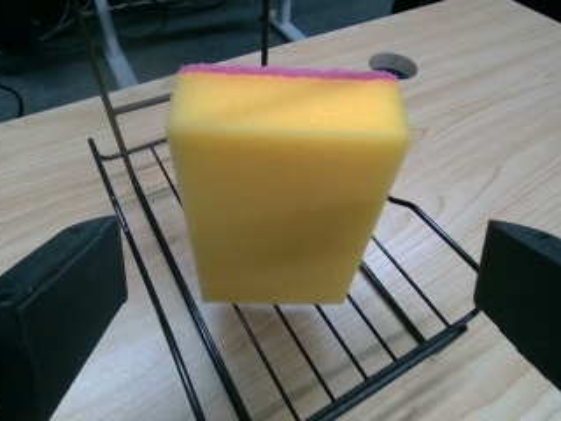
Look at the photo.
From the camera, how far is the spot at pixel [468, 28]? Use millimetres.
Roughly 448mm.
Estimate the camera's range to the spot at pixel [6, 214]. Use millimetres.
Roughly 247mm.
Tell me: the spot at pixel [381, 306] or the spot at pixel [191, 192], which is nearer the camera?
The spot at pixel [191, 192].
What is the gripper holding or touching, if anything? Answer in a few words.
Nothing; its jaws are open.
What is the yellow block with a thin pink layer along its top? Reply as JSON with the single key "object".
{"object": "sponge"}
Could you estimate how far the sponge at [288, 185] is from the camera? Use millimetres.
Roughly 118mm.
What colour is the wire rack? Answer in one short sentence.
The wire rack is black.
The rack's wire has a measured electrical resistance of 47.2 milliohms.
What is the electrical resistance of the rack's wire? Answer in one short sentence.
The rack's wire has a resistance of 47.2 milliohms.
